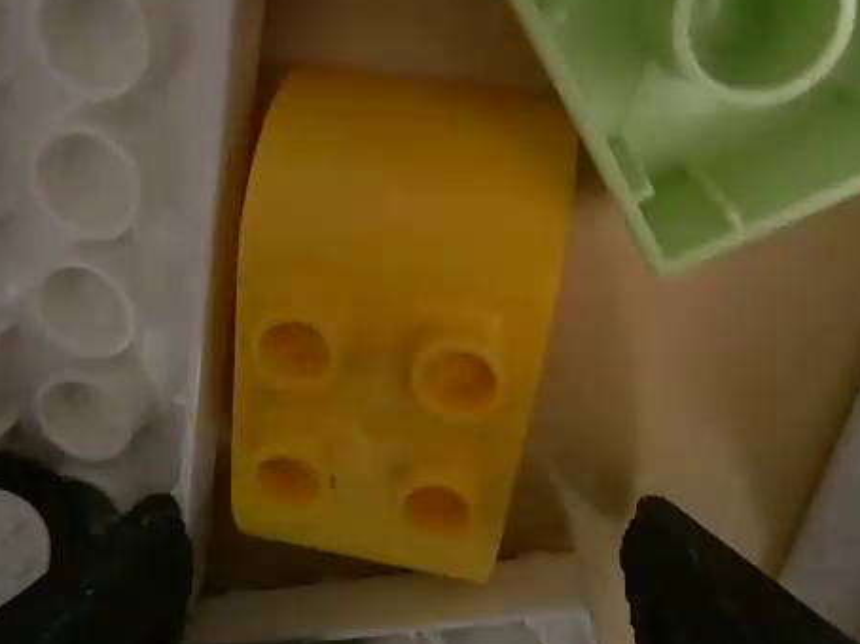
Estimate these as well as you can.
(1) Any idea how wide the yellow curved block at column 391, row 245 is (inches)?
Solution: 1.2 inches.
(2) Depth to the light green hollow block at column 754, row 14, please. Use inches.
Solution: 2.5 inches.
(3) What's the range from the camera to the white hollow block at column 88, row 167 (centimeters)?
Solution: 8.2 centimeters.
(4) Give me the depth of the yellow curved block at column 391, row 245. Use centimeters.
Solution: 7.1 centimeters.
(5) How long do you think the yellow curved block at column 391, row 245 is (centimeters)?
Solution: 5.4 centimeters.
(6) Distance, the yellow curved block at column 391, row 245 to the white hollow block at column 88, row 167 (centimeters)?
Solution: 3.6 centimeters.
